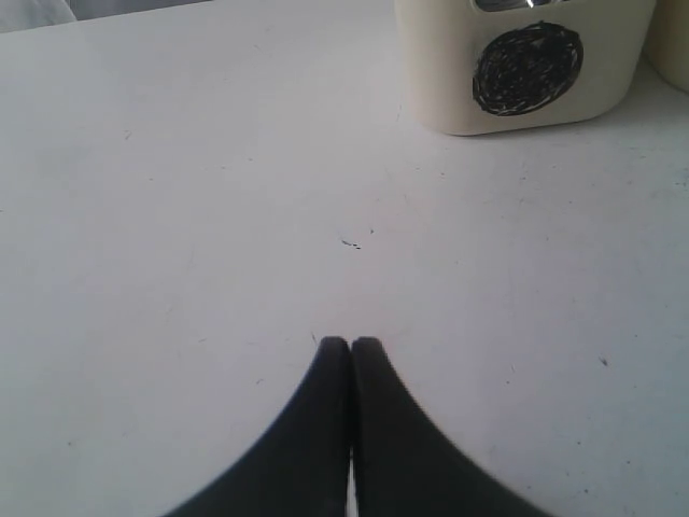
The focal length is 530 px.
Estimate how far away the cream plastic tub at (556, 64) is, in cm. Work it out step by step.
Physical size: about 14.4 cm
Opposite edges: (407, 67), (634, 67)
Size in pixels = 634 - 407 = 227 px
Depth = focal length * physical size / size in pixels = 530 * 14.4 / 227 = 33.6 cm
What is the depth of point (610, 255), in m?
0.285
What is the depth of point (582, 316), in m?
0.261
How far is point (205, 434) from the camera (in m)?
0.245
